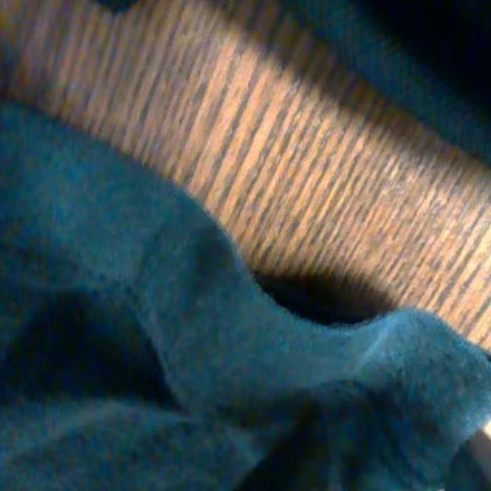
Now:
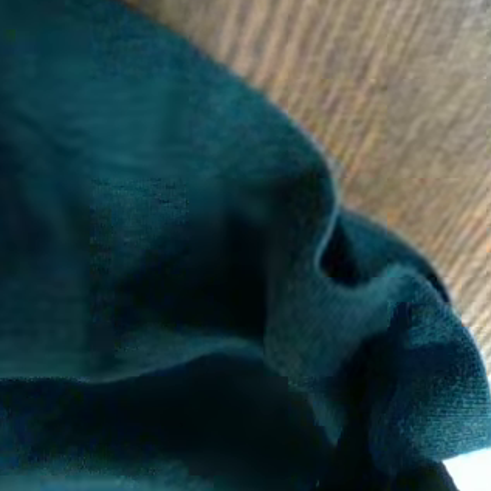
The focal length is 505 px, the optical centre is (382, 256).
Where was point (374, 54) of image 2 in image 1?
[304, 214]
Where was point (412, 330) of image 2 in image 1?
moved
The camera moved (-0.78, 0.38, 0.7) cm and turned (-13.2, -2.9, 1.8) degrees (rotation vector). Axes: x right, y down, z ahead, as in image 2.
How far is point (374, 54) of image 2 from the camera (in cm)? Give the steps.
Match in image 1: (304, 214)
Lens distortion: small
With the camera's turn undone = (304, 214) rotated by (13.2, 2.9, -1.8) degrees = (324, 95)
Parallax in x = 324 − 374 = -50 px
Pixels from centre = 324 − 382 = -58 px
Depth = (focal length × move right − pixels from centre × move ahead) / parallax = (505 × (-0.78) − (-58) × 0.7) / (-50) = (-393.9 − (-40.6)) / (-50) = -353.3 / (-50) = 7.1 cm
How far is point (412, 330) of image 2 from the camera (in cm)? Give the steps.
Match in image 1: it moved, so can't triangulate
Depth ≈ 8.8 cm
